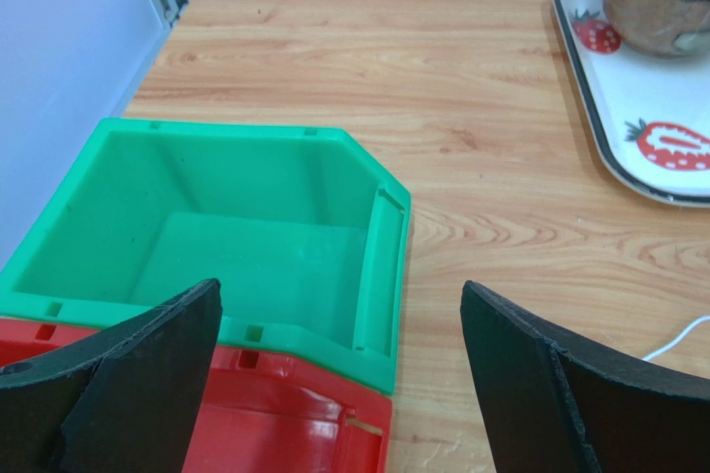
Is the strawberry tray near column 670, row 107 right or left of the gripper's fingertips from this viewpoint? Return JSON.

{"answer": "right"}

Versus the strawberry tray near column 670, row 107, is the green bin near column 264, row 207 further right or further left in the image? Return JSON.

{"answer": "left"}

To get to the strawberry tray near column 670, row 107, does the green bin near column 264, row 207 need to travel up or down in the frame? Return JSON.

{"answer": "up"}

